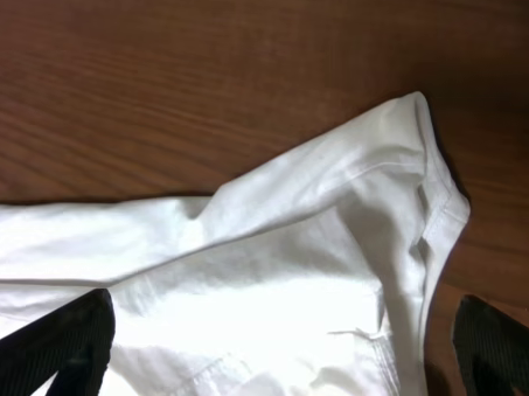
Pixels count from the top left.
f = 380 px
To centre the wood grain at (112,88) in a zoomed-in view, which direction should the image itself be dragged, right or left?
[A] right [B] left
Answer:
[A] right
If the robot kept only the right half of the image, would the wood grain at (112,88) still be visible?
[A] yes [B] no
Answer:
[B] no
